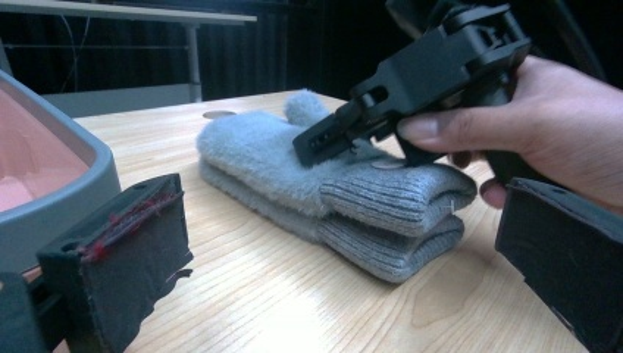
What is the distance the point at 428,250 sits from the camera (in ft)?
0.638

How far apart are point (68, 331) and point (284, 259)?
149mm

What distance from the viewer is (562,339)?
0.159 metres

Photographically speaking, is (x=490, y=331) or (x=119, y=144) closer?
(x=490, y=331)

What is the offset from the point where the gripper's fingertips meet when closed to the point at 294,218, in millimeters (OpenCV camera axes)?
(-21, 21, 106)

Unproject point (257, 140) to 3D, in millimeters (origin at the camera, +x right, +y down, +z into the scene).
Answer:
(-40, -27, 238)

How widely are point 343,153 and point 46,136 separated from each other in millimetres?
164

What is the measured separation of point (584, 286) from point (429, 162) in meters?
0.122

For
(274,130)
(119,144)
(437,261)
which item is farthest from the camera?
(119,144)

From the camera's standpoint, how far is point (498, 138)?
157 millimetres

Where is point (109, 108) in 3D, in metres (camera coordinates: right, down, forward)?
(-0.896, -0.305, 1.404)

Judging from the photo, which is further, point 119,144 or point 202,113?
point 202,113

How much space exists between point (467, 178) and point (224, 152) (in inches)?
6.71

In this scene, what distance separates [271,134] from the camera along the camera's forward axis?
24.2cm

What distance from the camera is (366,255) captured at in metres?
0.184

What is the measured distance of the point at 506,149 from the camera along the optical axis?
0.161 metres

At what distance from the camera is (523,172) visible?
17.1cm

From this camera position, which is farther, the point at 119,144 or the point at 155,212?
the point at 119,144

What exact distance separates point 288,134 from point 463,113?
4.82 inches

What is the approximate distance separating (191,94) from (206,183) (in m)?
1.506

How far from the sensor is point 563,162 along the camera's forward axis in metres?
0.149

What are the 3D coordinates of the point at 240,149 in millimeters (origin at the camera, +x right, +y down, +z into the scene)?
(-53, -20, 236)

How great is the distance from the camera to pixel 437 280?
0.192 m

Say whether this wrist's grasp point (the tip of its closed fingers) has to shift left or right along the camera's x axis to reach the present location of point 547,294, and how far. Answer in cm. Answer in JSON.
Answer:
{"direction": "right", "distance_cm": 4.6}

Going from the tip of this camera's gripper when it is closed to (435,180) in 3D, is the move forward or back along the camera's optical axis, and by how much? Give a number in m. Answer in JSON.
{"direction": "forward", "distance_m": 0.056}

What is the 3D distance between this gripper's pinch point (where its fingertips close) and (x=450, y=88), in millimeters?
81

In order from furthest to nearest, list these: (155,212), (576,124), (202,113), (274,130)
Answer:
(202,113) → (274,130) → (576,124) → (155,212)
